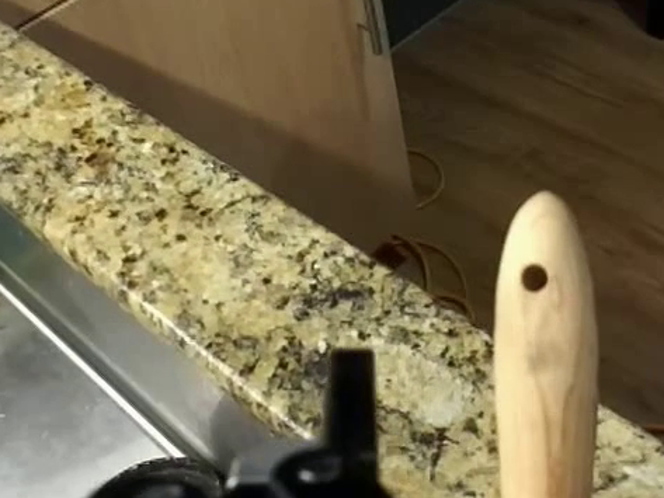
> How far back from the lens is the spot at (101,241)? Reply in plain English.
Looking through the camera, the spot at (101,241) is about 52.0 cm away.
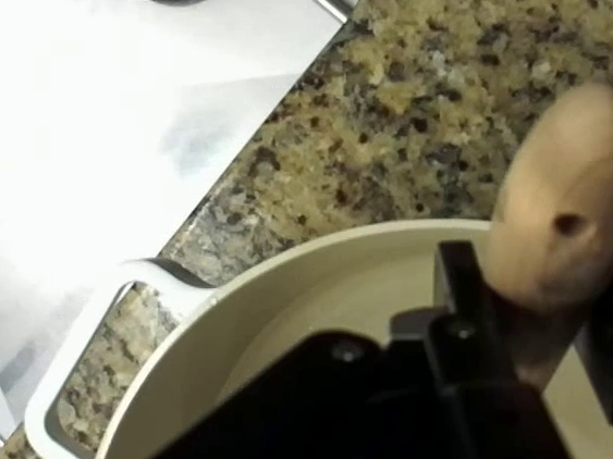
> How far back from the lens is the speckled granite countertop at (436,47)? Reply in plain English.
Looking through the camera, the speckled granite countertop at (436,47) is about 35.1 cm away.
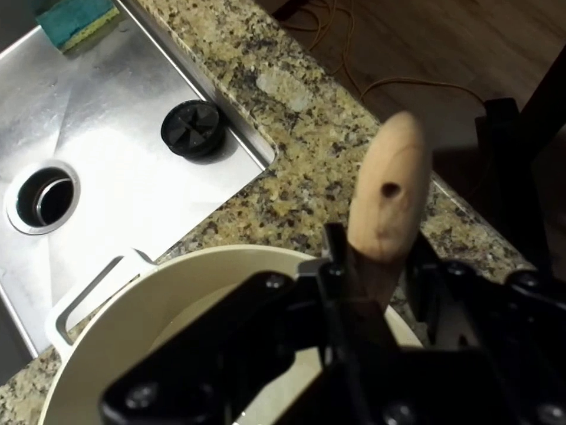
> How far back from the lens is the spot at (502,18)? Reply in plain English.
Looking through the camera, the spot at (502,18) is about 129.8 cm away.
